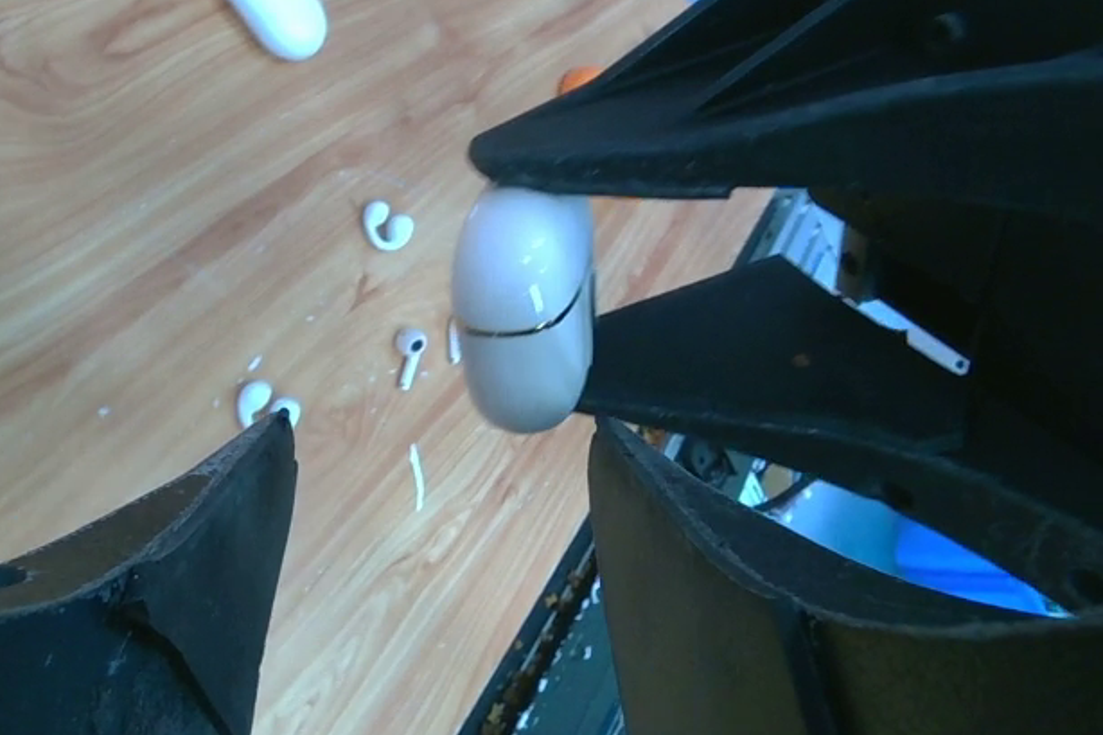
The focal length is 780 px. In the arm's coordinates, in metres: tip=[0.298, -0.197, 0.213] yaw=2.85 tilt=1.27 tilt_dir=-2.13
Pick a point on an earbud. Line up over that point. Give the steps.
Earbud: at (388, 229)
Going straight down, the gripper lands at: (101, 490)
Error right in the image ≈ 0.127 m
Error up in the image ≈ 0.145 m
Image right, in the arm's axes = (cos(yaw), sin(yaw)) = (cos(2.85), sin(2.85)) = (-0.958, 0.287)
Image up, in the arm's axes = (-sin(yaw), cos(yaw)) = (-0.287, -0.958)
Move = error right · image right + error up · image up = 0.127 · (-0.958, 0.287) + 0.145 · (-0.287, -0.958) = (-0.163, -0.102) m
Goal = tip + move = (0.298, -0.197) + (-0.163, -0.102) = (0.135, -0.299) m
Distance to move = √((-0.163)² + (-0.102)²) = 0.192 m
Lined up before moving (within 0.02 m)? 0.192 ≥ 0.02, so no
